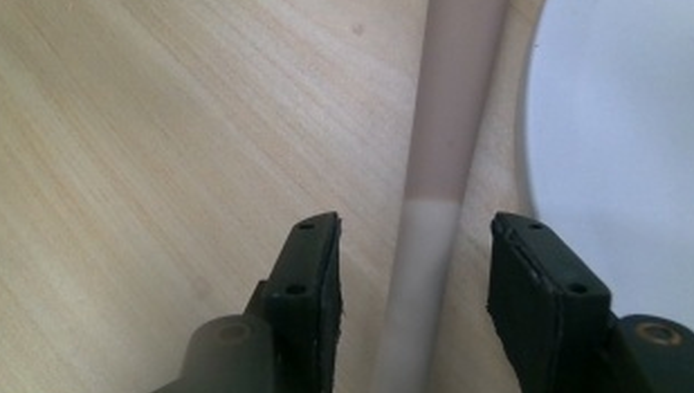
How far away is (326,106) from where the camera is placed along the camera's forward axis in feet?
0.453

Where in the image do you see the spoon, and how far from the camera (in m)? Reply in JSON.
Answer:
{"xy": [439, 234], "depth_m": 0.112}

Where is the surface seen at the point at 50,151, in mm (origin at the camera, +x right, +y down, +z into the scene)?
(-89, -13, 152)

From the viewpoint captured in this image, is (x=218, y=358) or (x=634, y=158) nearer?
(x=218, y=358)

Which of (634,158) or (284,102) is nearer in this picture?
(634,158)

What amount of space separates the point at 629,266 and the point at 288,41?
10.8 centimetres

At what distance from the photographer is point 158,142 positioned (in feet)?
0.479

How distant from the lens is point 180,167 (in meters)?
0.143

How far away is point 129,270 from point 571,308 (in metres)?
0.119

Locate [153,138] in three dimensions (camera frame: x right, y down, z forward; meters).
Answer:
(-0.056, -0.017, 0.146)

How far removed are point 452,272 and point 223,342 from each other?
0.237ft

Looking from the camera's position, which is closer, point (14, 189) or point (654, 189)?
point (654, 189)

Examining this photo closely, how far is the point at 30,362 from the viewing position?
0.141m

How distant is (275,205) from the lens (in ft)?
0.446

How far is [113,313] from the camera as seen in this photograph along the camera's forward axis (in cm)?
13.9

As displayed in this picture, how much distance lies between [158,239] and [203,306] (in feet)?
0.078

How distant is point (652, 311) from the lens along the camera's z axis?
0.341ft

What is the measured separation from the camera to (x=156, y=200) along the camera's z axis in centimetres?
14.3
